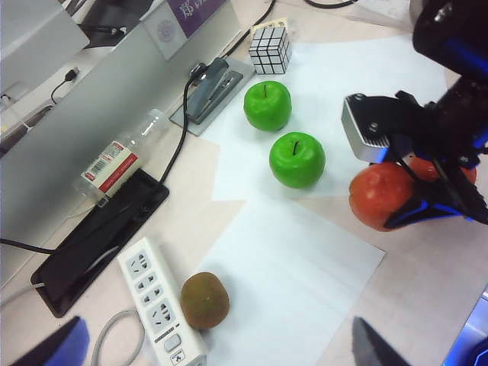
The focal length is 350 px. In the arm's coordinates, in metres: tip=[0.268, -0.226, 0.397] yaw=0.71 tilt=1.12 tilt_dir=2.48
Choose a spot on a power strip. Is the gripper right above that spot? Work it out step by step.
Power strip: at (177, 343)
Where the gripper would land: below the picture
Offset right in the picture ≈ -0.211 m
Offset up in the picture ≈ 0.047 m
Picture right, in the arm's axes = (cos(yaw), sin(yaw)) = (cos(0.71), sin(0.71)) = (0.758, 0.652)
Picture up, in the arm's axes = (-sin(yaw), cos(yaw)) = (-0.652, 0.758)
Move = offset right * picture right + offset up * picture up = -0.211 * (0.758, 0.652) + 0.047 * (-0.652, 0.758) = (-0.191, -0.102) m
New position = tip + move = (0.268, -0.226) + (-0.191, -0.102) = (0.077, -0.328) m
Length of the move = sqrt((-0.191)^2 + (-0.102)^2) = 0.217 m
Lined up (within 0.02 m)? 0.217 >= 0.02, so no
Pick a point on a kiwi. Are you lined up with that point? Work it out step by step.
Kiwi: at (203, 300)
Where the gripper would land: below the picture
Offset right in the picture ≈ -0.170 m
Offset up in the picture ≈ 0.092 m
Picture right, in the arm's axes = (cos(yaw), sin(yaw)) = (cos(0.71), sin(0.71)) = (0.758, 0.652)
Picture up, in the arm's axes = (-sin(yaw), cos(yaw)) = (-0.652, 0.758)
Move = offset right * picture right + offset up * picture up = -0.170 * (0.758, 0.652) + 0.092 * (-0.652, 0.758) = (-0.189, -0.041) m
New position = tip + move = (0.268, -0.226) + (-0.189, -0.041) = (0.079, -0.267) m
Length of the move = sqrt((-0.189)^2 + (-0.041)^2) = 0.193 m
Lined up (within 0.02 m)? 0.193 >= 0.02, so no
